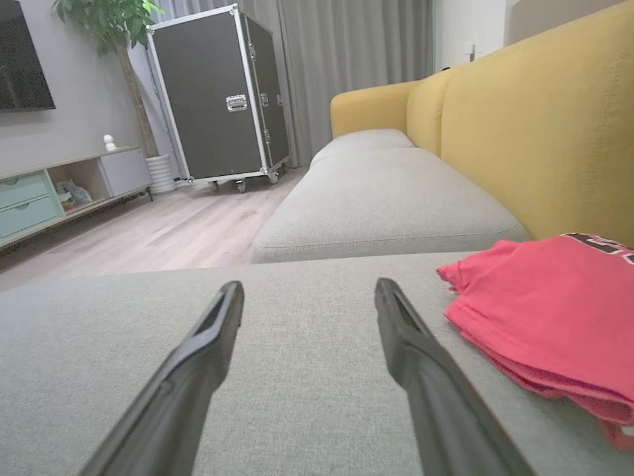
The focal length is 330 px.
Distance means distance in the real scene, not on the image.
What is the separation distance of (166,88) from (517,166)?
103.68 inches

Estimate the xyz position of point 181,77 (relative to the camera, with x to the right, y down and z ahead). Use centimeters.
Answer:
(-103.3, -122.2, 251.7)

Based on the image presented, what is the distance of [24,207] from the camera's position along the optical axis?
1.838 meters

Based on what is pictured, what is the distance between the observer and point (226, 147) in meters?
2.673

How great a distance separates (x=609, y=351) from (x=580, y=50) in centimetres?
54.4

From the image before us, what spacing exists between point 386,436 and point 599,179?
53.5 cm

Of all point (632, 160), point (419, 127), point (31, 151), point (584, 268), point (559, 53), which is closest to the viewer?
point (584, 268)

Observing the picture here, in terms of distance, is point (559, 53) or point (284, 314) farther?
point (559, 53)

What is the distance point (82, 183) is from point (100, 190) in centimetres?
15.3

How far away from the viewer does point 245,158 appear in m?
2.686

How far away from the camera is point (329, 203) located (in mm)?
779

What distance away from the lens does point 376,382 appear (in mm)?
231

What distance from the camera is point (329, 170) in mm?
1167

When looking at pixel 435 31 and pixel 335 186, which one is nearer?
pixel 335 186

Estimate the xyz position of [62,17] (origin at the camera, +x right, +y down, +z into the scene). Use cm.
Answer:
(-202.8, -176.3, 255.4)

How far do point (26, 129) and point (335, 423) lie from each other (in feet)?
9.846

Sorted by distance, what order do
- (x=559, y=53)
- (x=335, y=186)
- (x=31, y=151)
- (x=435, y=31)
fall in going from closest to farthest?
(x=559, y=53), (x=335, y=186), (x=31, y=151), (x=435, y=31)

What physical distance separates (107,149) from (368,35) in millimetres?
2632

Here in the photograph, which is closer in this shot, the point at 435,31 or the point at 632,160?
the point at 632,160

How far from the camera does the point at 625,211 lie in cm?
49.4

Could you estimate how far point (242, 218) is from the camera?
2.094 m

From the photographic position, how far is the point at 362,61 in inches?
132.14

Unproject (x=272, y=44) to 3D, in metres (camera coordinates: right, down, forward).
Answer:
(-0.418, -1.795, 3.140)
